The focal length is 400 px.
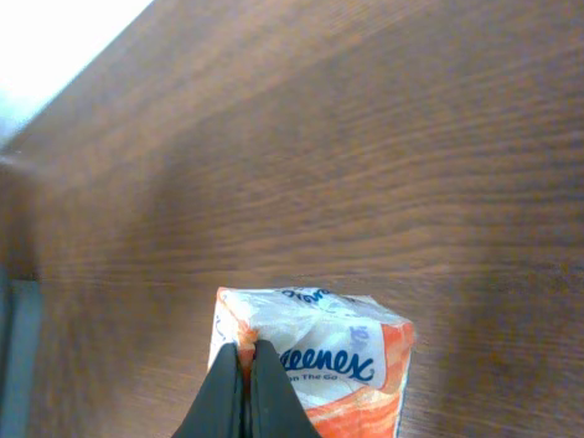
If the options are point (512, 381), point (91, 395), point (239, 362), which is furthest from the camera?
point (91, 395)

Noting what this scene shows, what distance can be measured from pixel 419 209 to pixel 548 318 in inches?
2.06

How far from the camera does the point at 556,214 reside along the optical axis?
0.13 meters

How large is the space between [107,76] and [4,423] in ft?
1.15

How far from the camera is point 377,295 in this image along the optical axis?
0.523ft

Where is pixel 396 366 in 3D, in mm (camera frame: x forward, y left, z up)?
(102, -26, -37)

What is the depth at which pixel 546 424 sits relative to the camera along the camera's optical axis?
0.392 ft

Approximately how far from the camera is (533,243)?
129mm

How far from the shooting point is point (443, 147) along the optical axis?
0.15 metres

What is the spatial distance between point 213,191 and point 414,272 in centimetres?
13.2

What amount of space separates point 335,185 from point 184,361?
0.14m

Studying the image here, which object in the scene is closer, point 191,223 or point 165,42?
point 191,223

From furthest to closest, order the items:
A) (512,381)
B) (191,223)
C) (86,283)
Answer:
(86,283) > (191,223) > (512,381)

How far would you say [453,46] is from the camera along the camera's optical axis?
0.516 feet

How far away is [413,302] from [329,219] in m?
0.05

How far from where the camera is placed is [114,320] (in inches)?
11.57

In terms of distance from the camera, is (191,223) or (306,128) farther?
(191,223)

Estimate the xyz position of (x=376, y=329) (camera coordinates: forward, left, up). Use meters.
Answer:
(0.100, -0.020, -0.027)

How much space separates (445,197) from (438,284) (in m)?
0.03

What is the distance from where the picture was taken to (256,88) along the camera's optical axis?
0.23 metres

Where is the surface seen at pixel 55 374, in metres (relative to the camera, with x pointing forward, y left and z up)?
(0.351, 0.220, -0.144)

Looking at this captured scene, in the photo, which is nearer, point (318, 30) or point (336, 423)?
point (336, 423)

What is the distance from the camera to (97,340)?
307mm
